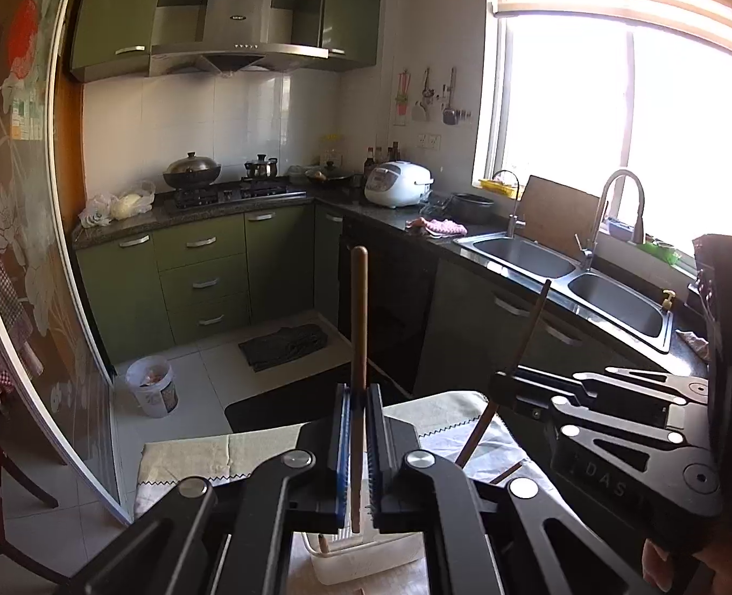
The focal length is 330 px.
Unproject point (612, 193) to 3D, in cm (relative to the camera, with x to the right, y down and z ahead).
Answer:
(103.9, -45.4, 106.3)

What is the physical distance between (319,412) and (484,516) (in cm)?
143.7

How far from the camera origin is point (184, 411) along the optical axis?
4.303ft

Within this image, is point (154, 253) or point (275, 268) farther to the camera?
point (275, 268)

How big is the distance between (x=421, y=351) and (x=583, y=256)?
746 millimetres

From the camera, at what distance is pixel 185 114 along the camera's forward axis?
59.97 inches

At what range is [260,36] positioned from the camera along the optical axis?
1.308 m

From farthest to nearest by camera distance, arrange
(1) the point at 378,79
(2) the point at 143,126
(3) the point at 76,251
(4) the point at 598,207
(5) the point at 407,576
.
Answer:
(1) the point at 378,79, (2) the point at 143,126, (3) the point at 76,251, (4) the point at 598,207, (5) the point at 407,576

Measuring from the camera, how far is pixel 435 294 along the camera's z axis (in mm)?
1173

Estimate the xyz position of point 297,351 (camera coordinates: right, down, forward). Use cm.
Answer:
(-37.2, 29.3, 177.1)

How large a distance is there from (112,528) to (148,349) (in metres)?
0.989

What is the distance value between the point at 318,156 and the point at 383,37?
37.76 inches

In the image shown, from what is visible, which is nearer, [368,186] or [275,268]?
[368,186]

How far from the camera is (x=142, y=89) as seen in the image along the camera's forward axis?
1.286m

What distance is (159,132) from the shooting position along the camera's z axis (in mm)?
1473

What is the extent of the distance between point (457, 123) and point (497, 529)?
179.1 centimetres

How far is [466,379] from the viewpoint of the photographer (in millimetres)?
1133

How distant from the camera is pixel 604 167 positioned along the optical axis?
1.070 meters

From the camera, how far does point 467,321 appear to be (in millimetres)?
1073

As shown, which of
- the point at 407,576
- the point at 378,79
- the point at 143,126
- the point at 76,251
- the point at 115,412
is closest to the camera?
the point at 407,576

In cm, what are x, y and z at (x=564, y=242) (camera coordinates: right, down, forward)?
(80.5, -23.1, 116.2)

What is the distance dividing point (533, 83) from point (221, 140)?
1766 mm

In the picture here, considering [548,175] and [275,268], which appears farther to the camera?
[275,268]
